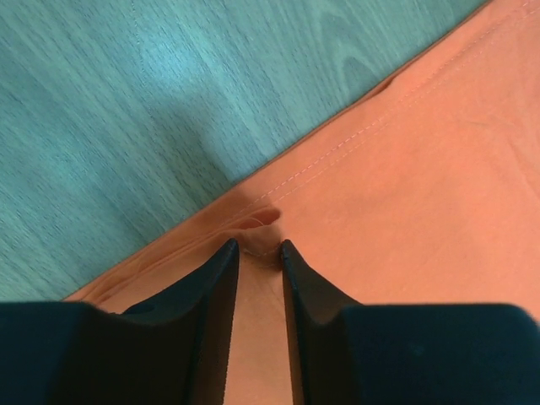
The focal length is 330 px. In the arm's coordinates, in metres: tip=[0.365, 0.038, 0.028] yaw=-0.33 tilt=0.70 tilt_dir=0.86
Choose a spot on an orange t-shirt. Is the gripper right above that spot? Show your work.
Orange t-shirt: at (407, 200)
Going straight down, the gripper lands at: (253, 241)
Error right in the picture ≈ 0.088 m
Error up in the picture ≈ 0.014 m
Picture right, in the arm's axes = (cos(yaw), sin(yaw)) = (cos(-0.33), sin(-0.33)) = (0.946, -0.324)
Picture up, in the arm's axes = (-sin(yaw), cos(yaw)) = (0.324, 0.946)
Move = error right × picture right + error up × picture up = 0.088 × (0.946, -0.324) + 0.014 × (0.324, 0.946) = (0.088, -0.015) m
Goal = tip + move = (0.365, 0.038) + (0.088, -0.015) = (0.453, 0.023) m
Distance to move = √(0.088² + (-0.015)²) = 0.089 m
Lined up (within 0.02 m)? 0.089 ≥ 0.02, so no
